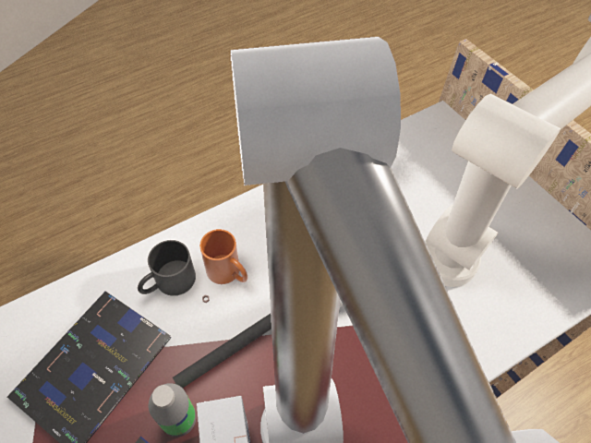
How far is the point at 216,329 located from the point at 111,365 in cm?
19.1

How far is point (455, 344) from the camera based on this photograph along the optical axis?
1.147 feet

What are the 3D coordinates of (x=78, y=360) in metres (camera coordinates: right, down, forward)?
(-0.378, 0.243, 0.860)

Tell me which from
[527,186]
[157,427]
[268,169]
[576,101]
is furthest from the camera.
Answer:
[527,186]

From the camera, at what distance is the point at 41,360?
0.858 m

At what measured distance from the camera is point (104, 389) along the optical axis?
834 millimetres

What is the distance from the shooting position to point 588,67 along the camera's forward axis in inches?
28.99

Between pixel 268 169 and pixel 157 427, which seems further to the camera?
pixel 157 427

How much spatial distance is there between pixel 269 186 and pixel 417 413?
19.2cm

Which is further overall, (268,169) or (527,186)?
(527,186)

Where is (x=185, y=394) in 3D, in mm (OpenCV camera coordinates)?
(-166, 260, 751)

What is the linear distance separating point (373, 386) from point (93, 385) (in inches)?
18.65

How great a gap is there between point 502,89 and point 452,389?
89.9cm

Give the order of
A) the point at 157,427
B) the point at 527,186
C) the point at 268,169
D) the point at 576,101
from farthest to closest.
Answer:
the point at 527,186
the point at 157,427
the point at 576,101
the point at 268,169

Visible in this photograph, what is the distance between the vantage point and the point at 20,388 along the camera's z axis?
83.0 centimetres

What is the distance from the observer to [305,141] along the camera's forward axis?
0.320 metres

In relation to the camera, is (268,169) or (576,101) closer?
(268,169)

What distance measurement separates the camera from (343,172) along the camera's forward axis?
0.329m

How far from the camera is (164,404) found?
2.311 ft

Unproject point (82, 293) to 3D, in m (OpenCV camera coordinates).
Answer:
(-0.407, 0.138, 0.942)

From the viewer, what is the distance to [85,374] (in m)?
0.847

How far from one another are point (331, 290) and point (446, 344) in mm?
141

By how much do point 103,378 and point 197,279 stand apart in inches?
9.54
